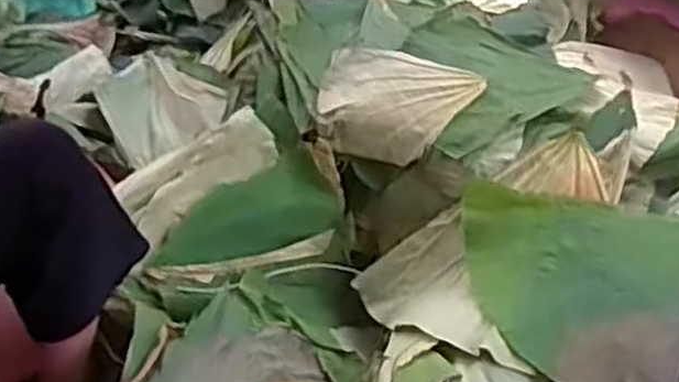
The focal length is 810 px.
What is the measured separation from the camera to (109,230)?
0.94m

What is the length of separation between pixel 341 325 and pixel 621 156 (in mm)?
461

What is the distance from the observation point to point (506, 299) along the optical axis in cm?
98.5

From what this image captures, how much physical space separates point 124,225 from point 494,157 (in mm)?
483

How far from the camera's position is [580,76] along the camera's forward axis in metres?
1.17

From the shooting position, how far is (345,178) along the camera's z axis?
119.6cm

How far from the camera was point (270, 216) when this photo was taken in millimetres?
1192

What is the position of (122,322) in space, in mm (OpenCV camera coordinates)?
(-276, 169, 1097)

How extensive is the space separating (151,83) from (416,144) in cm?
58.6

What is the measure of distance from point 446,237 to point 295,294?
0.24 meters

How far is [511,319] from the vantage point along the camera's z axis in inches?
37.90

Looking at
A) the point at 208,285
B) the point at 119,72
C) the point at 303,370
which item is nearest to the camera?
the point at 303,370

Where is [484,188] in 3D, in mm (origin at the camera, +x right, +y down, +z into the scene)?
(194, -3, 1074)

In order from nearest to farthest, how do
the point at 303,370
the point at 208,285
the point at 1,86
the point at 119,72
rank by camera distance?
1. the point at 303,370
2. the point at 208,285
3. the point at 1,86
4. the point at 119,72

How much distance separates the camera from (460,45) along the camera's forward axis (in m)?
1.22

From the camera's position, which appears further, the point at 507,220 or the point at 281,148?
the point at 281,148

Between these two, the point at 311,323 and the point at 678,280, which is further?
the point at 311,323

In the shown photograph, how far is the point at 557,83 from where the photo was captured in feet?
3.80

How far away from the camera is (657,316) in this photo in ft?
3.12

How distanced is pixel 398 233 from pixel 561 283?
0.27 m

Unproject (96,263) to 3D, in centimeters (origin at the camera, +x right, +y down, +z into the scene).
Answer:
(-26.7, 8.1, 95.1)

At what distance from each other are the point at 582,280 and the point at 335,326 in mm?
376

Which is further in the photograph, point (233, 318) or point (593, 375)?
point (233, 318)
